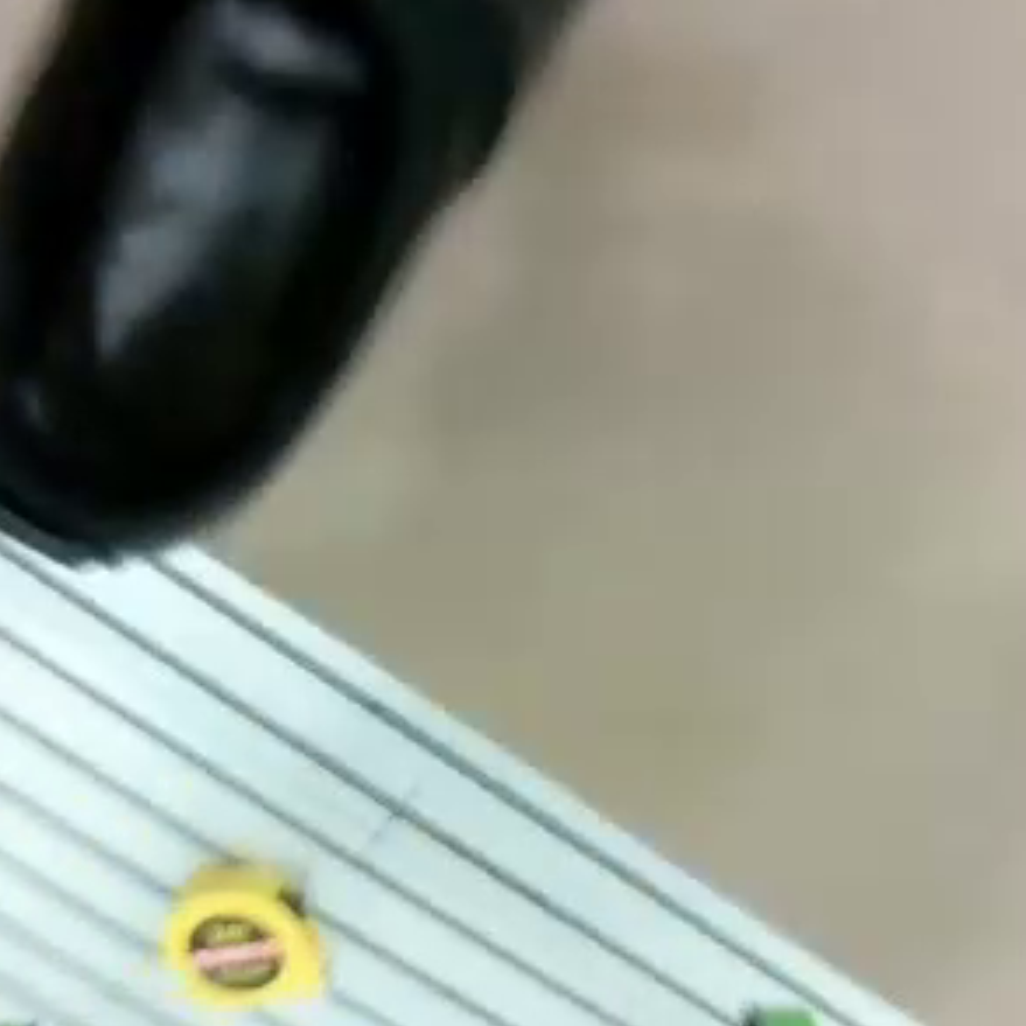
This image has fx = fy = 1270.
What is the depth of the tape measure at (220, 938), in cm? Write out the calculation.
True size ≈ 6.0 cm
Endpoints: (166, 949), (310, 922)
Apparent size = √((310 - 166)² + (949 - 922)²) = 147 px
Depth = focal length × true size / apparent size = 1270 × 6.0 / 147 = 51.8 cm
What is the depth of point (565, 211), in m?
0.26
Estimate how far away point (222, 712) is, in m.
0.48
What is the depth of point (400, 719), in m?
0.47
